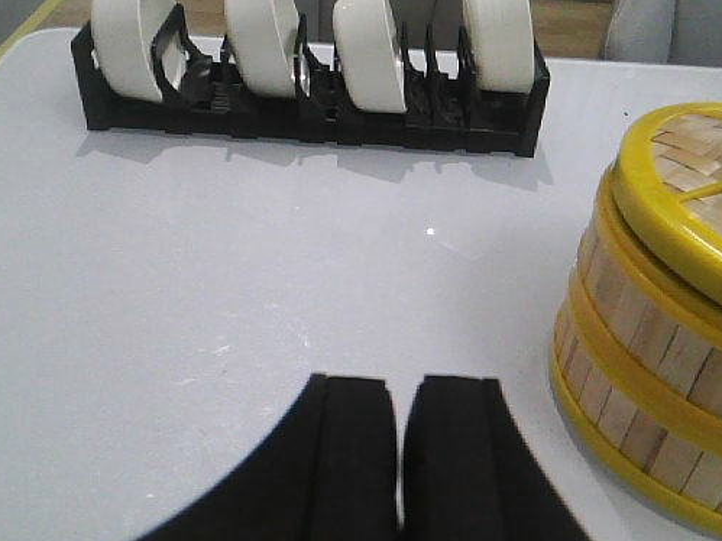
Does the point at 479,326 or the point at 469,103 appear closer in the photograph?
the point at 479,326

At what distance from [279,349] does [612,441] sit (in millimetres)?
205

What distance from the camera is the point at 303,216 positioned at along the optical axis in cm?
56.6

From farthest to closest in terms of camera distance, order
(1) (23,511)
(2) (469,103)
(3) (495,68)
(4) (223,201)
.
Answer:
(2) (469,103) → (3) (495,68) → (4) (223,201) → (1) (23,511)

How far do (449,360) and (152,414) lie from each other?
179 mm

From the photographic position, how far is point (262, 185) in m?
0.595

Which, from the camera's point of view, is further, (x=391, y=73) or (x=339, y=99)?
(x=339, y=99)

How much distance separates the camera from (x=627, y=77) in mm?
803

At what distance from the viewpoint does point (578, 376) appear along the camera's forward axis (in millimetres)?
400

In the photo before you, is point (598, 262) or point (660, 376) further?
point (598, 262)

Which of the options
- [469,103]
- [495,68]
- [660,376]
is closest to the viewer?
[660,376]

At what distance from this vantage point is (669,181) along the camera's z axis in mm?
343

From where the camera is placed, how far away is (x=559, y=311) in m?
0.466

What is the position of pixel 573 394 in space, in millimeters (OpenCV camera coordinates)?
(123, 72, 407)

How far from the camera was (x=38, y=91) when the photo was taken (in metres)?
0.699

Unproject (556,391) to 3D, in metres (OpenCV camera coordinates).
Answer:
(0.120, 0.074, 0.431)

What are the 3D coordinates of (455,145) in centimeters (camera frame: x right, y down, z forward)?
(8.7, -11.5, 64.9)

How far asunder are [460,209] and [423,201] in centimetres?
3.2

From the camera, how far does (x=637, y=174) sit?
0.348 meters

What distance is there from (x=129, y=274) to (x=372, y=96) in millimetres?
263

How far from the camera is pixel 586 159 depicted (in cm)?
65.6

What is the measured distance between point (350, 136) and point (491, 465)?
22.74 inches

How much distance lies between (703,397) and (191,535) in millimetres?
306
